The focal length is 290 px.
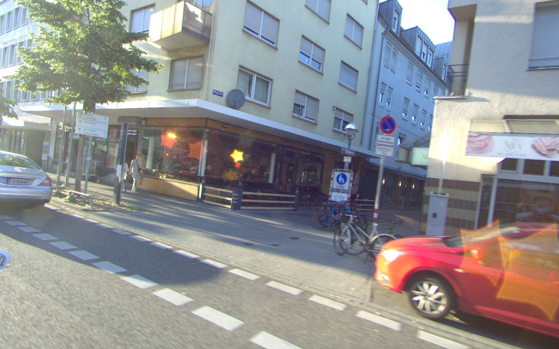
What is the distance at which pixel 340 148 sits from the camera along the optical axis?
57.2ft

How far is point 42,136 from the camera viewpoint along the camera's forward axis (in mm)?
22996

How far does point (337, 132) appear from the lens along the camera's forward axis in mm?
19527

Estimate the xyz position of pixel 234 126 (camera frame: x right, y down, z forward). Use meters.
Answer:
(-2.22, -2.60, 13.76)

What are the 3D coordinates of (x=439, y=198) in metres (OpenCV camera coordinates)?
(4.13, 0.41, 7.49)

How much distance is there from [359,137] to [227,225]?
15367mm

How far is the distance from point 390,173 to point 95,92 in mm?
22659

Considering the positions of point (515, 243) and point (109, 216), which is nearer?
point (515, 243)

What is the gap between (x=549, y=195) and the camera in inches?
291

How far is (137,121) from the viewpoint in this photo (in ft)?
49.0

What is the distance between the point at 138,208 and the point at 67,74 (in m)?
4.51

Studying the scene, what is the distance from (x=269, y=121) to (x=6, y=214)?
918 centimetres

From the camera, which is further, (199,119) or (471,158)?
(199,119)

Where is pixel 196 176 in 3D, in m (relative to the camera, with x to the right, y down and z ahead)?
(-4.60, -0.32, 15.76)

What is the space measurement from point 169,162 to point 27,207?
8.51m

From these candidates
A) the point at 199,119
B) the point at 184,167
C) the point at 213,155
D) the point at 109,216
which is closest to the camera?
the point at 109,216

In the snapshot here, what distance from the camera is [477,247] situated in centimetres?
369

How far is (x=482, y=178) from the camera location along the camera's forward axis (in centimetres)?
778

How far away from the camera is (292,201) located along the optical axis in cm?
1712

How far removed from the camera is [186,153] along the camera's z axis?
18.0 meters

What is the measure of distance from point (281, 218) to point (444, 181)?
5771 millimetres

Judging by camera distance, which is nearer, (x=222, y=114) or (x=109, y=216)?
(x=109, y=216)

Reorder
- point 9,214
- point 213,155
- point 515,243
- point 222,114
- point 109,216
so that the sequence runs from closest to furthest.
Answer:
point 515,243, point 9,214, point 109,216, point 222,114, point 213,155
